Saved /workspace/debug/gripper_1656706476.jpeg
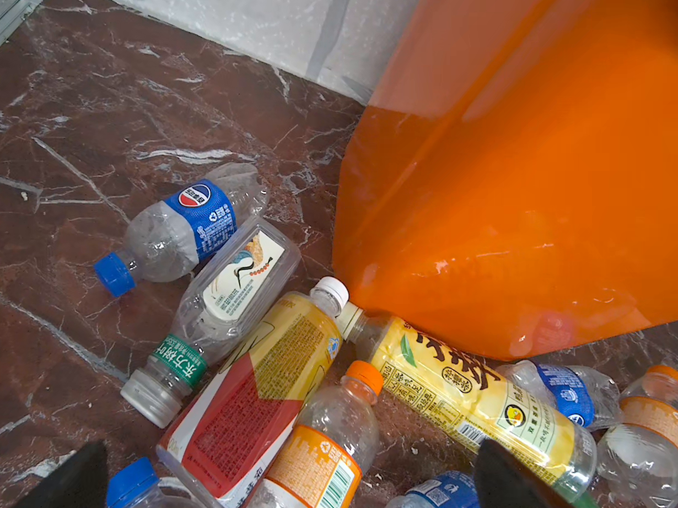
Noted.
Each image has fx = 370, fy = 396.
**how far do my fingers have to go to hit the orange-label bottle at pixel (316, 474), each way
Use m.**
right: 0.019, down: 0.141 and forward: 0.094

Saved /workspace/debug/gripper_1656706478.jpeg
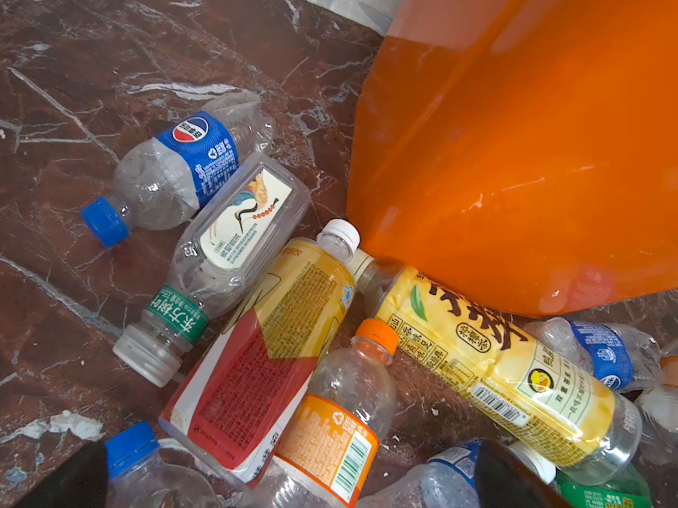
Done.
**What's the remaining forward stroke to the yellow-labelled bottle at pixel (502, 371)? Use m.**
0.136

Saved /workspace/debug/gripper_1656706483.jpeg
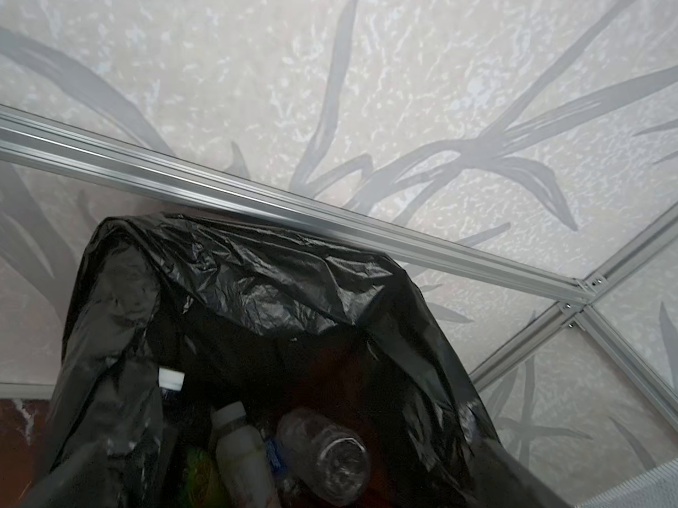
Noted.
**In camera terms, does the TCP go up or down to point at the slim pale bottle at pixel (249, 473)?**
down

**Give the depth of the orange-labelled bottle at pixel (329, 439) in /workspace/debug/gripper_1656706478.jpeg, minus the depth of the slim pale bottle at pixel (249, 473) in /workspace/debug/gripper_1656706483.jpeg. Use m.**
-0.148

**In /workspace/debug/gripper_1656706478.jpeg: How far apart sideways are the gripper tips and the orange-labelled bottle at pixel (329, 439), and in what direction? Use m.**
right: 0.025

